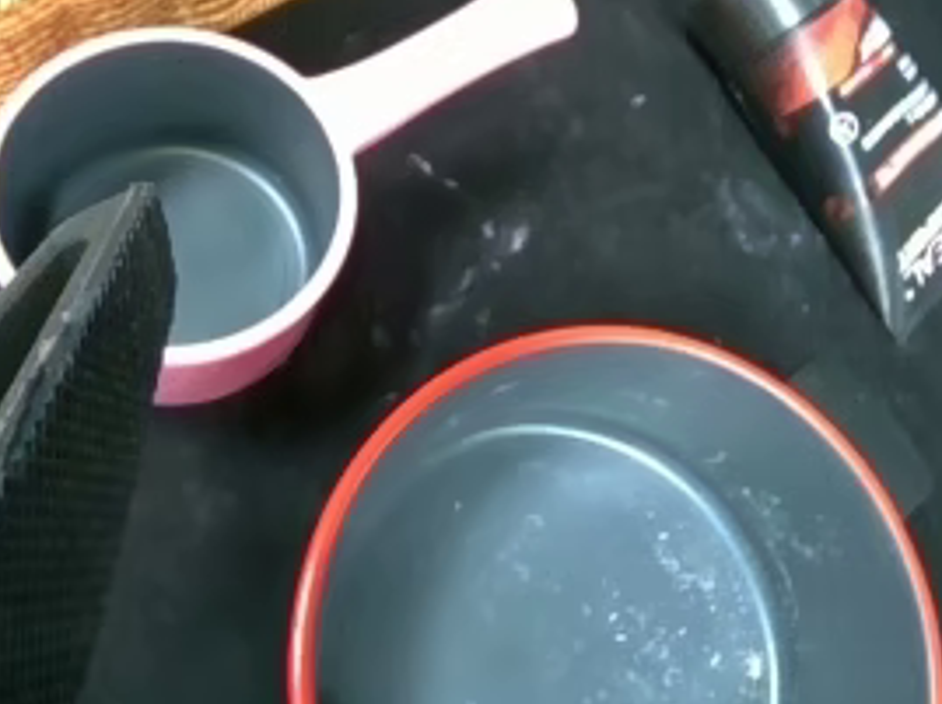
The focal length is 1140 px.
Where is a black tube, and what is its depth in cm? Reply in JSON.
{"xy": [849, 113], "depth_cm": 35.2}
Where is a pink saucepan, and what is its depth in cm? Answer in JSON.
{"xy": [173, 110], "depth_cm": 31.0}
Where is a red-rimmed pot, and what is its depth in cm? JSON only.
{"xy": [614, 670], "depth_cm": 30.2}
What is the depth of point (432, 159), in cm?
34.7
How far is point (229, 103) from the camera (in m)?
0.30
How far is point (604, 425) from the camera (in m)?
0.31
